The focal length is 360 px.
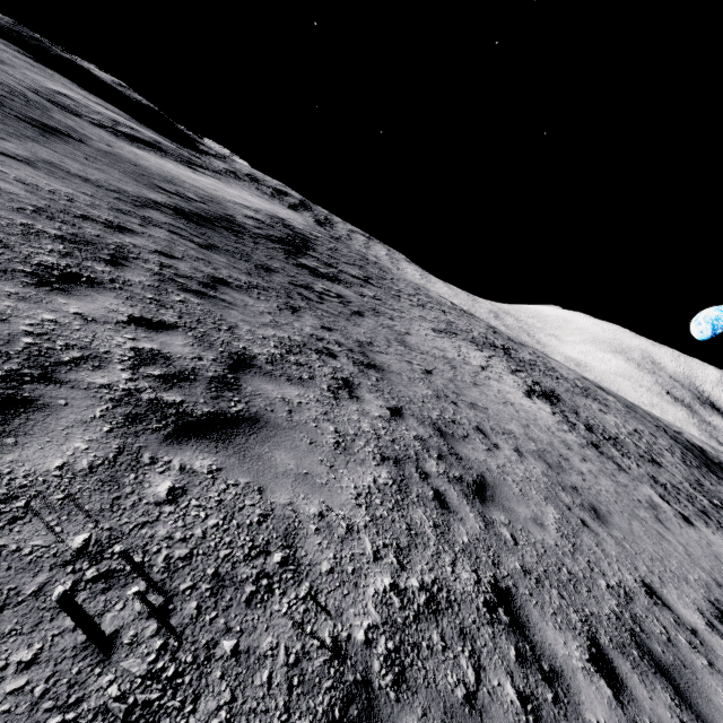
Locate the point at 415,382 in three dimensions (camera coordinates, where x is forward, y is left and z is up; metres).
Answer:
(9.93, -1.47, -0.57)

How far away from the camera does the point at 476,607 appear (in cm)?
302

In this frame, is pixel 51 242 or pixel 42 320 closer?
pixel 42 320

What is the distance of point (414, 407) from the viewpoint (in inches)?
300

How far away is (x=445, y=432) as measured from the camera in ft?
23.9

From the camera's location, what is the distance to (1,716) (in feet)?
3.91

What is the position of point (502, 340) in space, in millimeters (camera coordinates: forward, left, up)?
(36875, -14347, 2132)

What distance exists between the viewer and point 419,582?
2.90 meters

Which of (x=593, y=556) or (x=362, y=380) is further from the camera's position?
(x=362, y=380)

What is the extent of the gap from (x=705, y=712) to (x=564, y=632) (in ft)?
5.59

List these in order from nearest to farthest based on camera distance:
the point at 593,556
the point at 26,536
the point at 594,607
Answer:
the point at 26,536, the point at 594,607, the point at 593,556

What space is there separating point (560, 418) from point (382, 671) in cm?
1876

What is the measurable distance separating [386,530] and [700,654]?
15.8 ft

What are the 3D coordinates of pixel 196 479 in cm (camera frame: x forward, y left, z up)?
(255, 117, -83)

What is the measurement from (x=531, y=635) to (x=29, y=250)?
6651mm

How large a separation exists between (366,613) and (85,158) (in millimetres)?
16360

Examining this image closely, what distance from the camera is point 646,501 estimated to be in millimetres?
11461

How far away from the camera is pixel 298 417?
4324 millimetres

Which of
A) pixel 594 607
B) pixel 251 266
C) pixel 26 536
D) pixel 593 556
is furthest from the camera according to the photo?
pixel 251 266

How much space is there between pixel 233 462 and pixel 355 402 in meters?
3.09

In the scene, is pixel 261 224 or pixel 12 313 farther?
pixel 261 224

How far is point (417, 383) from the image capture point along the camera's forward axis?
9.94 meters

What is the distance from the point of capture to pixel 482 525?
445 cm
